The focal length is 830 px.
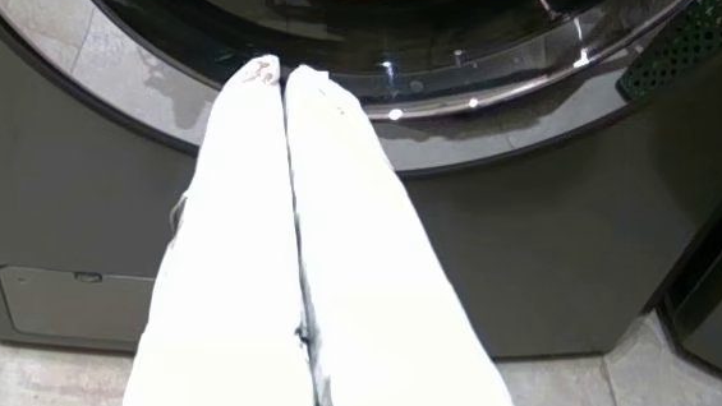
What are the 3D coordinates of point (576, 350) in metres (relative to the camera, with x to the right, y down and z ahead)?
(0.197, 0.137, 0.858)

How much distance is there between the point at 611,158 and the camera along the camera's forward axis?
637 mm

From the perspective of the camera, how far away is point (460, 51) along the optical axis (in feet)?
1.784

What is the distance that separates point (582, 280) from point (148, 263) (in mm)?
365

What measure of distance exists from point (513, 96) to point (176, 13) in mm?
218

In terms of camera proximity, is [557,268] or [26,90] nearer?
[26,90]

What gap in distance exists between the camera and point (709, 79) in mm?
589

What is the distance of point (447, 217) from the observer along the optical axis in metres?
0.665

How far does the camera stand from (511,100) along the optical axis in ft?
1.833

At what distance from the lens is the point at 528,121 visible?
1.897 feet

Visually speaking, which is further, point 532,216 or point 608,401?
point 608,401

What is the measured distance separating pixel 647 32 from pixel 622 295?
31.6cm

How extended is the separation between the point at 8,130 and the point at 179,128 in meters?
0.123

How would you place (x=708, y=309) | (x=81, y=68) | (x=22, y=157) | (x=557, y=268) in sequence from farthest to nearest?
(x=708, y=309) > (x=557, y=268) > (x=22, y=157) > (x=81, y=68)

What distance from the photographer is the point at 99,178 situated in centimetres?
59.0

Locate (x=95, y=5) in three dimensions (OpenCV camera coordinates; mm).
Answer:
(-151, -113, 457)

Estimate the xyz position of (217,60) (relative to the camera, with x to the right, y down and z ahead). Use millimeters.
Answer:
(-90, -89, 515)

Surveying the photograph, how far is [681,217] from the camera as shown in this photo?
712 mm

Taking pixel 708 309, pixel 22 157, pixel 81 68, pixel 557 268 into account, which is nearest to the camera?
pixel 81 68

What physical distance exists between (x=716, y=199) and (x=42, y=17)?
20.46 inches

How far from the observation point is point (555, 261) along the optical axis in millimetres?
731

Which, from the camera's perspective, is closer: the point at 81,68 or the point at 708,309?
the point at 81,68

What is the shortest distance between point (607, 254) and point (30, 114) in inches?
18.55
